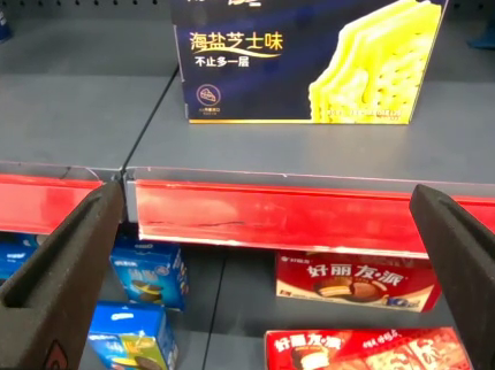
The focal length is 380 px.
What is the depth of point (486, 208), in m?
0.247
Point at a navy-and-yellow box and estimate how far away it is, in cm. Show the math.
Pixel: (291, 61)
Opposite edges: (180, 62), (427, 62)
Size in pixels = 427 − 180 = 247 px
Physical size ≈ 18.6 cm
Depth = focal length × physical size ÷ size in pixels = 380 × 18.6 ÷ 247 = 28.6 cm
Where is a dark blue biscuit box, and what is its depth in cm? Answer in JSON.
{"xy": [130, 333], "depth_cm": 50.6}
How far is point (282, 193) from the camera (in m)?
0.250
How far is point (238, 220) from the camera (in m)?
0.261
